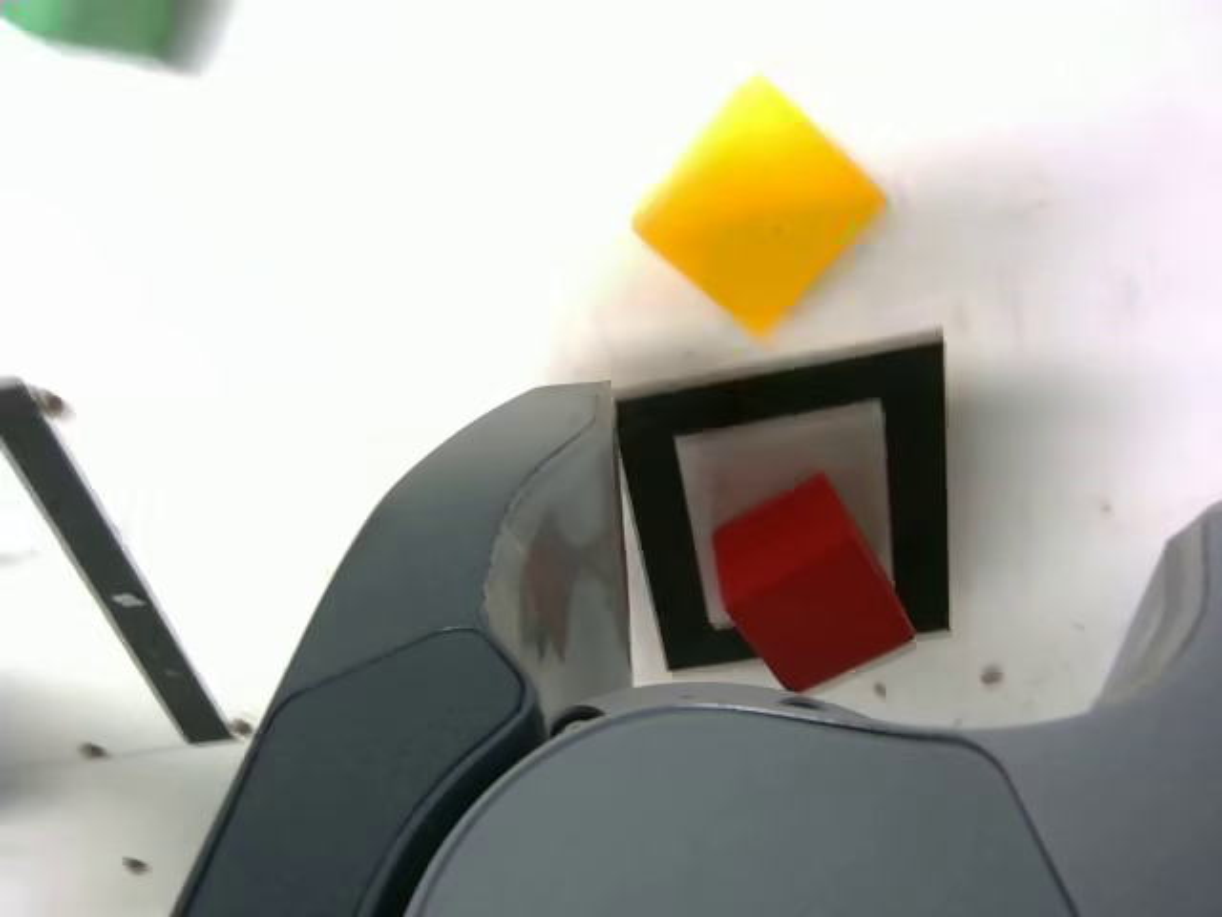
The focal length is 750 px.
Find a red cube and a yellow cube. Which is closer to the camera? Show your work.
Red cube: at (808, 593), depth ≈ 20.3 cm
Yellow cube: at (760, 205), depth ≈ 15.6 cm
Comparison: 15.6 < 20.3
Answer: yellow cube
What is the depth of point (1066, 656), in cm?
25.6
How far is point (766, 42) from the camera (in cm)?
17.9
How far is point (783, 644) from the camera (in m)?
0.210
